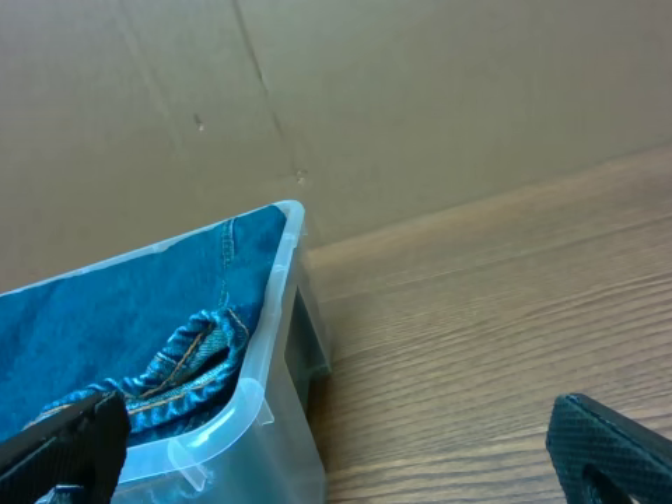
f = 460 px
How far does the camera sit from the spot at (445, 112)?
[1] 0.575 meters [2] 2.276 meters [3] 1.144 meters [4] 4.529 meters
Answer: [1]
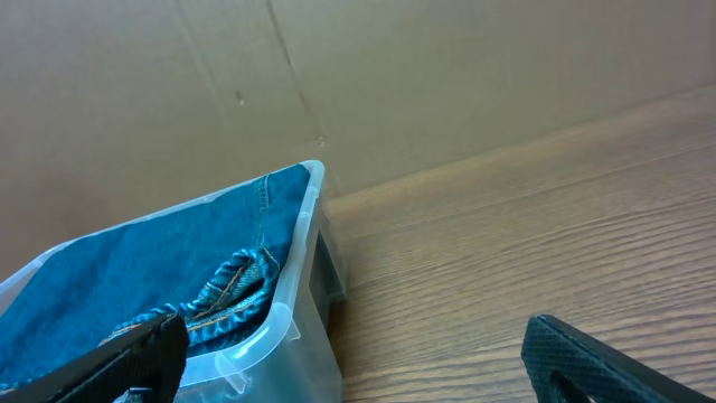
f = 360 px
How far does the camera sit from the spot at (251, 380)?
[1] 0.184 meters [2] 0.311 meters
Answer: [1]
